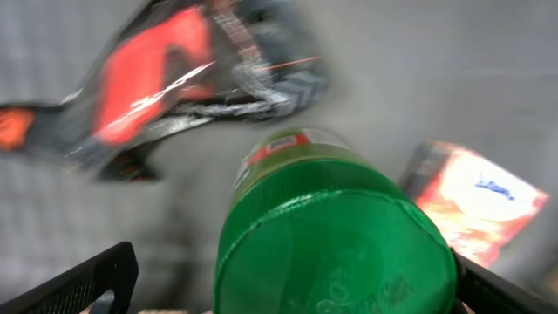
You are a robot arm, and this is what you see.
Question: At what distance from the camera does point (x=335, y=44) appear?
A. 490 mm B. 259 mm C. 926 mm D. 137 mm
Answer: D. 137 mm

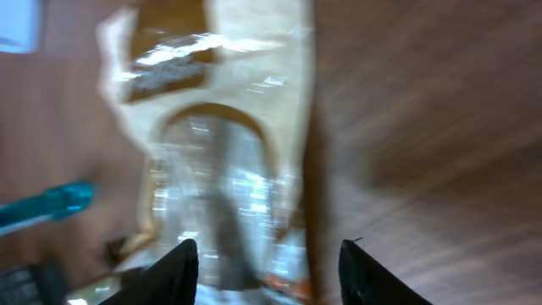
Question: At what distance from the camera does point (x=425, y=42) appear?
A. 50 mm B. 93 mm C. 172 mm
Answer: B. 93 mm

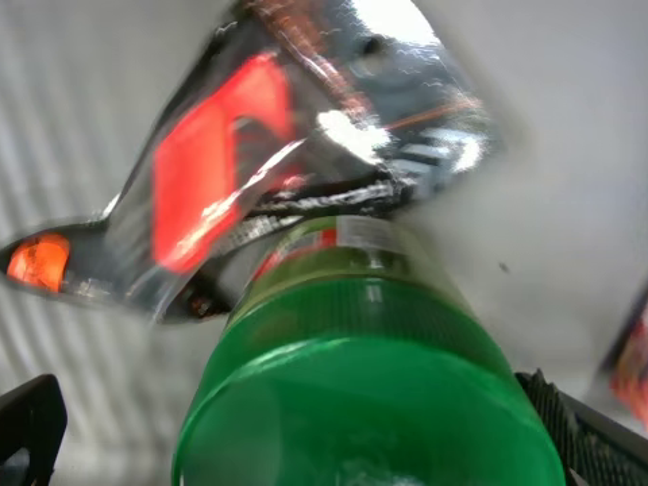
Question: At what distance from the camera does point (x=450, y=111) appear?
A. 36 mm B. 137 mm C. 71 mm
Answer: B. 137 mm

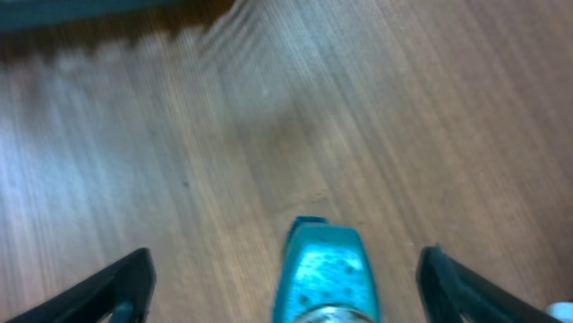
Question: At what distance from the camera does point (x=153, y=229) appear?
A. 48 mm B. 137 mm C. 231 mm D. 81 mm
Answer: C. 231 mm

